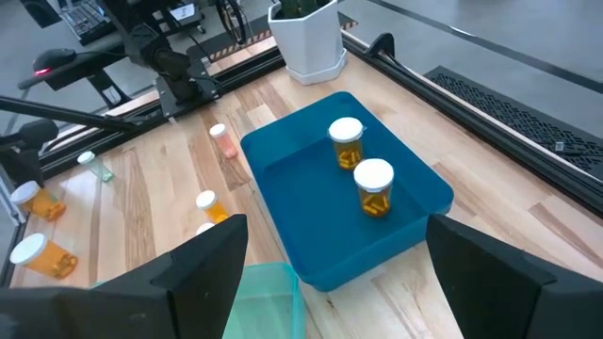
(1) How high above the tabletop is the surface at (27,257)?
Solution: 2.5 inches.
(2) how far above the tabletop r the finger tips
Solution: 10.0 inches.
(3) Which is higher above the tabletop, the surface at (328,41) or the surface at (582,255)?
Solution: The surface at (328,41).
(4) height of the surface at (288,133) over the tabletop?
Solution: 1.8 inches.
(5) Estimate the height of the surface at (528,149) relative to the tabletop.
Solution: 0.7 inches.
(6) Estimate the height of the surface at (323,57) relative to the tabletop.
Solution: 1.9 inches.
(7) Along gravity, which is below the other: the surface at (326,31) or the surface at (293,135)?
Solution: The surface at (293,135).
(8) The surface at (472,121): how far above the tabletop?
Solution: 0.7 inches.
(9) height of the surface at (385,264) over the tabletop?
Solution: 0.0 inches.
